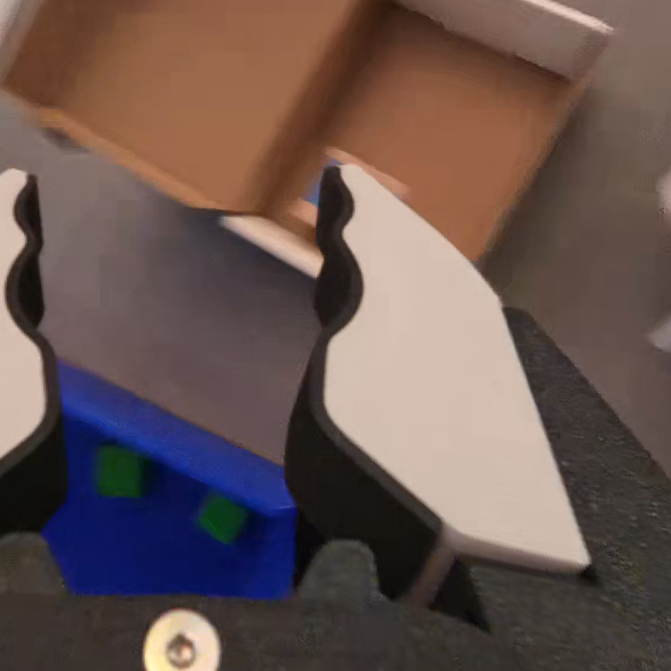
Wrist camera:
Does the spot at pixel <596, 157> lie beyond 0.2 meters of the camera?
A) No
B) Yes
B) Yes
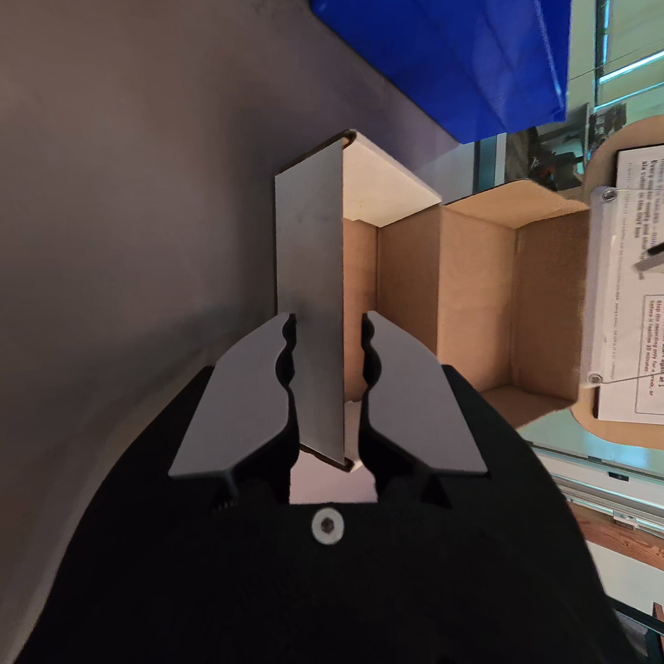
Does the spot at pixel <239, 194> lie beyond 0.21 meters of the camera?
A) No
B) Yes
A) No
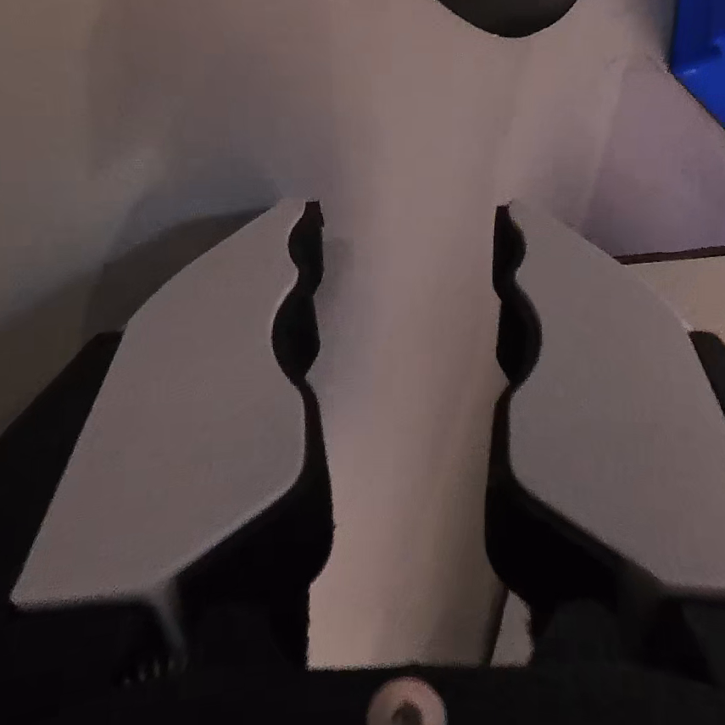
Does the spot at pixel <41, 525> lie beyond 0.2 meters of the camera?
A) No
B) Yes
A) No
